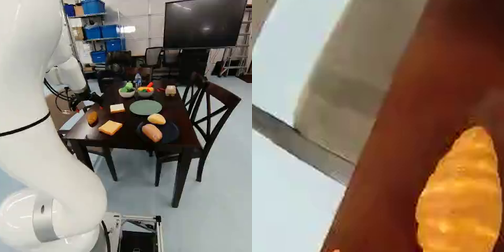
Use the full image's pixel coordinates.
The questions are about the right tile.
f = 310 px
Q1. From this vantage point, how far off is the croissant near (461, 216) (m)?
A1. Roughly 0.212 m.

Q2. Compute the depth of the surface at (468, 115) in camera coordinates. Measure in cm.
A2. Roughly 28.6 cm.

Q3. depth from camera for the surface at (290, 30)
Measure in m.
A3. Roughly 1.318 m.

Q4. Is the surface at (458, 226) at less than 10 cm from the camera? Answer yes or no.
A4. No.

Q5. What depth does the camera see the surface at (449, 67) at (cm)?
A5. Roughly 30.7 cm.

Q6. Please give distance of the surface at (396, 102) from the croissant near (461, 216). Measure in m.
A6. Roughly 0.135 m.

